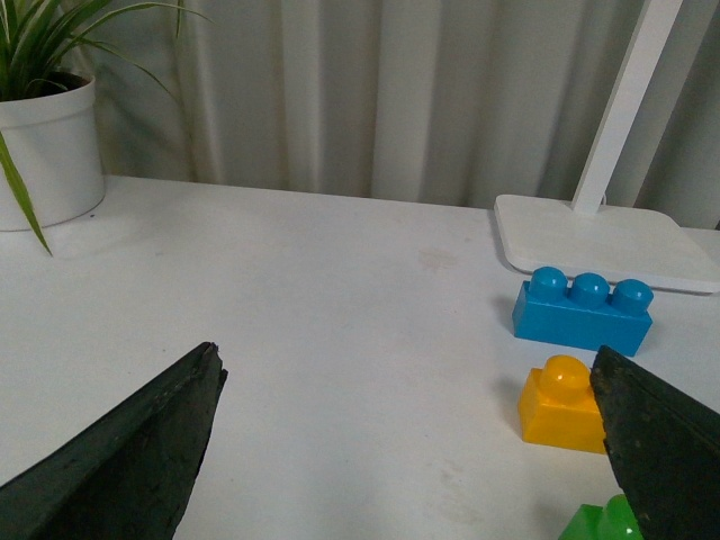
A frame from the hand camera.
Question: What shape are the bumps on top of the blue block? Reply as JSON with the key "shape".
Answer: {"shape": "rounded dome"}

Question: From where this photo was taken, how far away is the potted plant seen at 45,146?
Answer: 45.6 cm.

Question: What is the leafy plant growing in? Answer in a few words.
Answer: A white pot

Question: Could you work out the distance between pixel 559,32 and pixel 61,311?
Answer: 59.1 cm.

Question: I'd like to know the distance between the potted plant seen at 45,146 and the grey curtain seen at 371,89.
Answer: 38.4 cm.

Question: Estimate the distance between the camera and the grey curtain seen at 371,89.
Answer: 59.6 cm.

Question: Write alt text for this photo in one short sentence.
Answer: Two dark gripper fingers reach over a white table with colorful toy blocks on the right and a plant at the back left.

